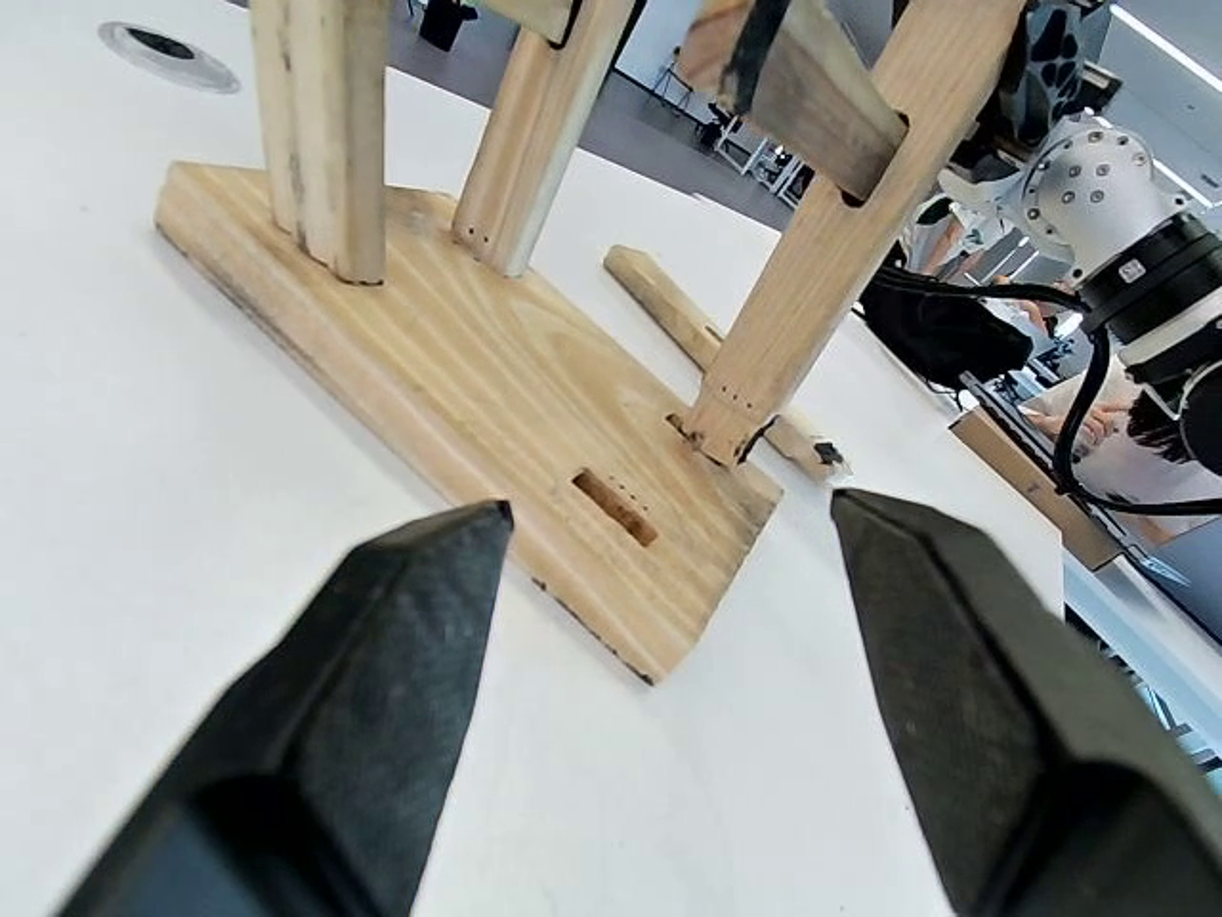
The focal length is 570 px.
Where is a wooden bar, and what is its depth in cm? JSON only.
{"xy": [944, 56], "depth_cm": 20.1}
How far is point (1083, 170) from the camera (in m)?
0.29
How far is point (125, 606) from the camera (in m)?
0.13
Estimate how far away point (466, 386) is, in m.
0.21
